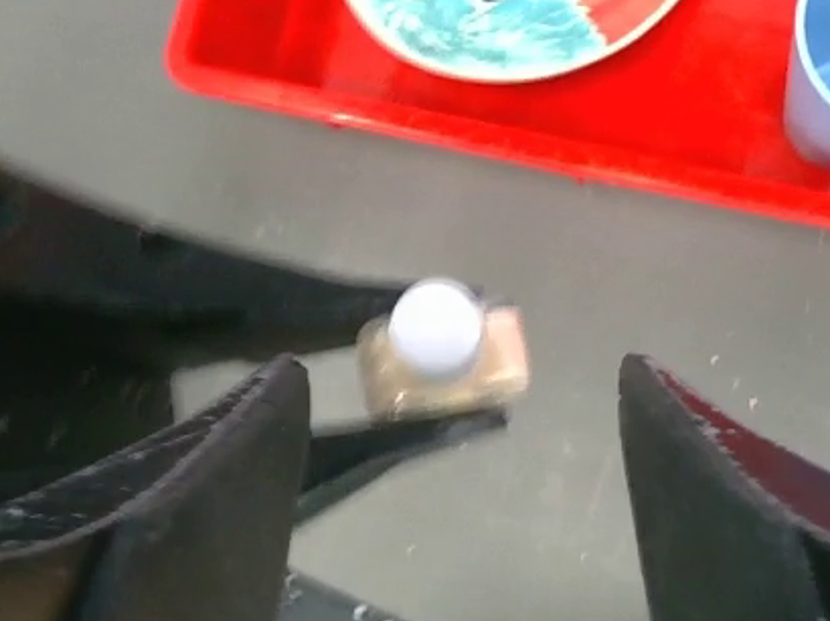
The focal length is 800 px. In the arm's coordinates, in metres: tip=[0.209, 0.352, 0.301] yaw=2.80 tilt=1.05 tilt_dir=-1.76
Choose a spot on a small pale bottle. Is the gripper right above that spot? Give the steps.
Small pale bottle: pixel (450, 352)
Spot straight below the gripper: (463, 371)
Error right in the picture ≈ 0.003 m
Error up in the picture ≈ 0.002 m
Picture right, in the arm's axes = (cos(yaw), sin(yaw)) = (cos(2.80), sin(2.80)) = (-0.942, 0.335)
Picture up, in the arm's axes = (-sin(yaw), cos(yaw)) = (-0.335, -0.942)
Move = error right × picture right + error up × picture up = 0.003 × (-0.942, 0.335) + 0.002 × (-0.335, -0.942) = (-0.003, -0.001) m
Target = tip + move = (0.209, 0.352) + (-0.003, -0.001) = (0.206, 0.351) m
Distance to move = √((-0.003)² + (-0.001)²) = 0.003 m
Lined up (within 0.02 m)? 0.003 < 0.02, so yes
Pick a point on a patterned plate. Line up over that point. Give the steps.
Patterned plate: pixel (480, 5)
Spot straight below the gripper: (463, 371)
Error right in the picture ≈ -0.063 m (measured parallel to the ground, though from here the point appears right of the landing spot)
Error up in the picture ≈ 0.207 m
Picture right, in the arm's axes = (cos(yaw), sin(yaw)) = (cos(2.80), sin(2.80)) = (-0.942, 0.335)
Picture up, in the arm's axes = (-sin(yaw), cos(yaw)) = (-0.335, -0.942)
Move = error right × picture right + error up × picture up = -0.063 × (-0.942, 0.335) + 0.207 × (-0.335, -0.942) = (-0.010, -0.216) m
Target = tip + move = (0.209, 0.352) + (-0.010, -0.216) = (0.199, 0.136) m
Distance to move = √((-0.010)² + (-0.216)²) = 0.216 m
Lined up to begin with (within 0.02 m)? 0.216 ≥ 0.02, so no
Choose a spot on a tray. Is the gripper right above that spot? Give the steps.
Tray: pixel (675, 116)
Spot straight below the gripper: (463, 371)
Error right in the picture ≈ 0.040 m
Error up in the picture ≈ 0.142 m
Picture right, in the arm's axes = (cos(yaw), sin(yaw)) = (cos(2.80), sin(2.80)) = (-0.942, 0.335)
Picture up, in the arm's axes = (-sin(yaw), cos(yaw)) = (-0.335, -0.942)
Move = error right × picture right + error up × picture up = 0.040 × (-0.942, 0.335) + 0.142 × (-0.335, -0.942) = (-0.085, -0.120) m
Target = tip + move = (0.209, 0.352) + (-0.085, -0.120) = (0.124, 0.232) m
Distance to move = √((-0.085)² + (-0.120)²) = 0.147 m
Lined up (within 0.02 m)? 0.147 ≥ 0.02, so no
